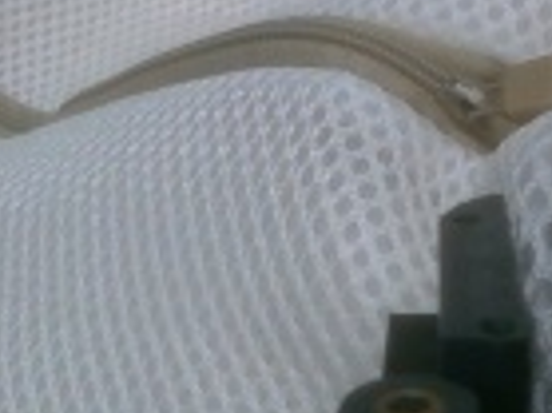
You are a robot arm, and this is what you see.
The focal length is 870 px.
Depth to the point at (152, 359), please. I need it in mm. 146 mm.
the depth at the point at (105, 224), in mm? 175 mm.
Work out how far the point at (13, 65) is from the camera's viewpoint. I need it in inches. 10.0 in.
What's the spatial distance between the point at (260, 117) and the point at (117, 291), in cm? 4.1 cm.
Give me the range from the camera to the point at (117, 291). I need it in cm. 16.4 cm.
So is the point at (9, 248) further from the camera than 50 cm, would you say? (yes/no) No.
